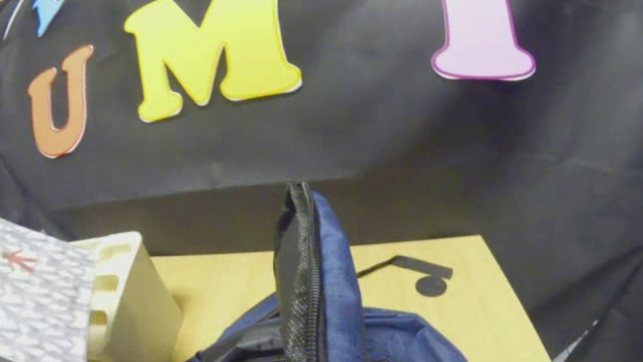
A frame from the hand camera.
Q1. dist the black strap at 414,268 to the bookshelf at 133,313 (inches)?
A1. Best guess: 19.3 in.

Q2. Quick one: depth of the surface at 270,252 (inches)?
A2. 27.4 in or so.

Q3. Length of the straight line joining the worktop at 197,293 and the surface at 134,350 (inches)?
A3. My estimate is 10.1 in.

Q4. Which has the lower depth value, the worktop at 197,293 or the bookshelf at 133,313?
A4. The bookshelf is closer to the camera.

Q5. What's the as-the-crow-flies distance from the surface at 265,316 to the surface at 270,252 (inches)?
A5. Approximately 9.2 in.

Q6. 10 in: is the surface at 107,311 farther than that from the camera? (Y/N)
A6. Y

